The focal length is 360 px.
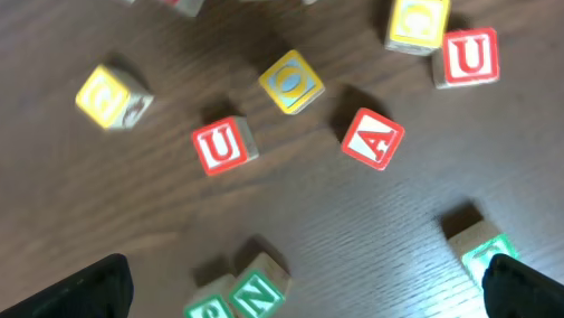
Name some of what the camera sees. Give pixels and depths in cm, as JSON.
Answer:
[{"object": "block", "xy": [373, 138], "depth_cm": 21.7}]

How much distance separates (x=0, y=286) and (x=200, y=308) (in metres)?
0.185

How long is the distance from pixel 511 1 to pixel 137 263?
323mm

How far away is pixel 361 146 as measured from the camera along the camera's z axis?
21.9cm

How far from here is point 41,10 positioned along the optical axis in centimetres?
27.9

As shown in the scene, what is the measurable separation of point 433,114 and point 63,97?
0.894 feet

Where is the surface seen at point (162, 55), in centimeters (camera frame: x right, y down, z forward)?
(-8.6, -7.5, 26.6)

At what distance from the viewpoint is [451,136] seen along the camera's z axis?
0.238m

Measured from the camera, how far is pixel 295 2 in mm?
246

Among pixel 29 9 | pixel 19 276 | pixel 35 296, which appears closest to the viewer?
pixel 35 296

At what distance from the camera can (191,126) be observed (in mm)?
268

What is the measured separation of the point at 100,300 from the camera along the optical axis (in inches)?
3.44

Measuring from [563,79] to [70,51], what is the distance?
34.8cm

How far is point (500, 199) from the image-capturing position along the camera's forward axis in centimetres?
23.7

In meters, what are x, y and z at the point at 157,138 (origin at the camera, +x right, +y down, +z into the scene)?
(-0.091, -0.015, 0.273)

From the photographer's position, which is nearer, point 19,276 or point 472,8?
point 472,8

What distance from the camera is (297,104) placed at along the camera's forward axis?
0.223 metres

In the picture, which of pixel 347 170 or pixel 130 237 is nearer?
pixel 347 170
